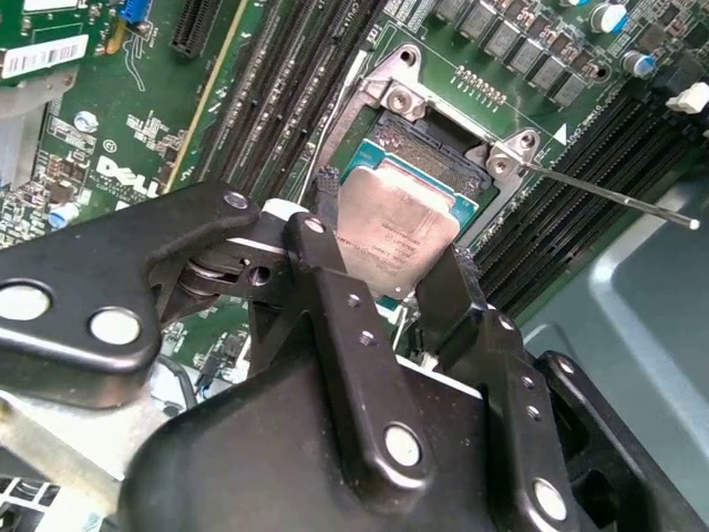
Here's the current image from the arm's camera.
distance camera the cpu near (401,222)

Roughly 143 mm from the viewpoint.

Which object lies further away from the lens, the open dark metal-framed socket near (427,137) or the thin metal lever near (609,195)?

The open dark metal-framed socket is further away.

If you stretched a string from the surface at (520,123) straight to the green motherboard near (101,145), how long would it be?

Looks like 163 mm.

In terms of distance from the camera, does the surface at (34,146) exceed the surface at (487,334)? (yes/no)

yes

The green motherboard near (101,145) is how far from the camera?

Its depth is about 173 mm.

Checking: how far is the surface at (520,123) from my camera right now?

164 mm, roughly.

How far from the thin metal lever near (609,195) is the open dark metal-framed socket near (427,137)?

It's about 67 mm.

